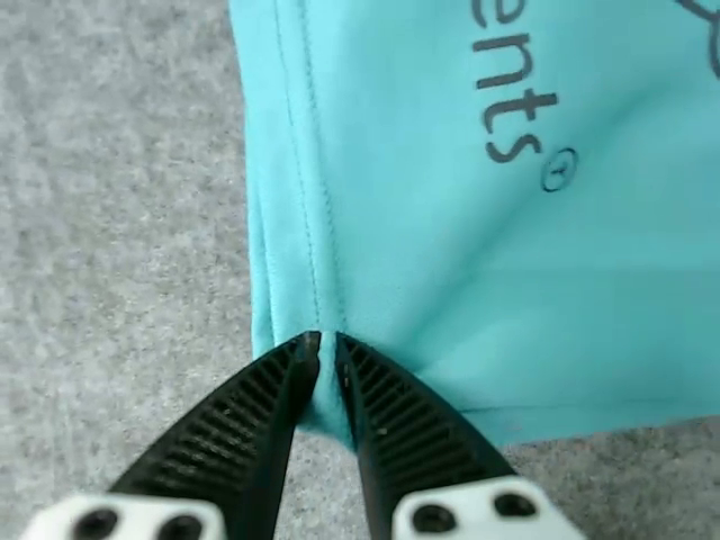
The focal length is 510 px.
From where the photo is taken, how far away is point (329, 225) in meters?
0.132

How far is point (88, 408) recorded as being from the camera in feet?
0.535

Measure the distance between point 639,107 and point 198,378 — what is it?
0.143 m

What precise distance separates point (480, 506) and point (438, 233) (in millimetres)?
72

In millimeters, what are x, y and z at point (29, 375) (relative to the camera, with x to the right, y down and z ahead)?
(-101, 35, 162)

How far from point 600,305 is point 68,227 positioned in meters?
0.152

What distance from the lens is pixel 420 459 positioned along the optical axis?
0.284 ft

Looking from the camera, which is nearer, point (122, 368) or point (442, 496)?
point (442, 496)

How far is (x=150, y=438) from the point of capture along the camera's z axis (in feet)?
0.538

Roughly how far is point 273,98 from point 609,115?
0.083 metres

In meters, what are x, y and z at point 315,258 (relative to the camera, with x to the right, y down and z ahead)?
(-0.008, -0.001, 0.133)

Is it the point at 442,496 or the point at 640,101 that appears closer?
the point at 442,496

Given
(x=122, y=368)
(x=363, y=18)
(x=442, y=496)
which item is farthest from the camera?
(x=122, y=368)

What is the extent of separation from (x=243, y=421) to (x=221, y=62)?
9.8 cm

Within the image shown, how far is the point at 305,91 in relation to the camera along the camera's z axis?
0.419 feet

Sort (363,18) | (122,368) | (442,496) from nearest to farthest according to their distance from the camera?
(442,496), (363,18), (122,368)

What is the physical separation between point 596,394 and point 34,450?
0.569ft

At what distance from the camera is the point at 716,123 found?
0.414ft

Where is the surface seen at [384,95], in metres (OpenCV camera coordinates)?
(0.009, -0.042, 0.128)

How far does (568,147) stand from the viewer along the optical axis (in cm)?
12.9

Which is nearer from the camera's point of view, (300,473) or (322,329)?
(322,329)

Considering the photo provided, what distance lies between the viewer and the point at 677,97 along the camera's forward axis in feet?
0.412

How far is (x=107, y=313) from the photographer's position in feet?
0.514
